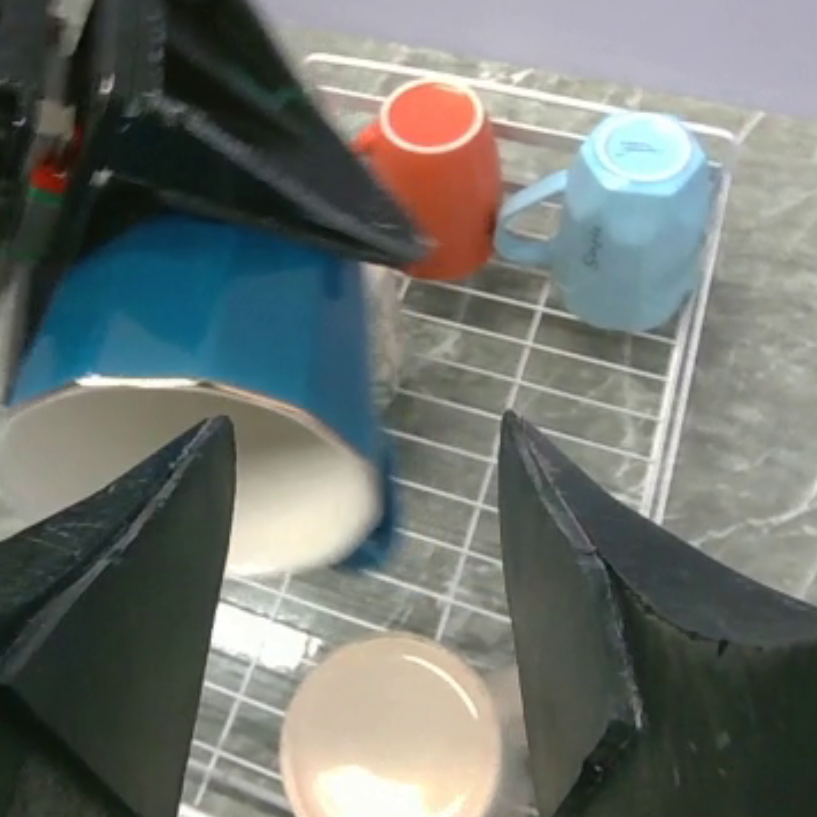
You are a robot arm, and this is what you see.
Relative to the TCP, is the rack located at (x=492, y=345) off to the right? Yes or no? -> Yes.
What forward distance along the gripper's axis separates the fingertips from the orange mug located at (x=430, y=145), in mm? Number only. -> 305
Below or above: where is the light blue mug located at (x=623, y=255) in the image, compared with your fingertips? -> Above.
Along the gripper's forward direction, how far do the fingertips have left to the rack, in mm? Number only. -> 287
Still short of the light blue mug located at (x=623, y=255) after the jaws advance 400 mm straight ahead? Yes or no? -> No.
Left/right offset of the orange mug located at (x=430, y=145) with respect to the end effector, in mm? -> right: 22
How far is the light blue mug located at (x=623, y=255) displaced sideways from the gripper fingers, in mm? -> right: 123
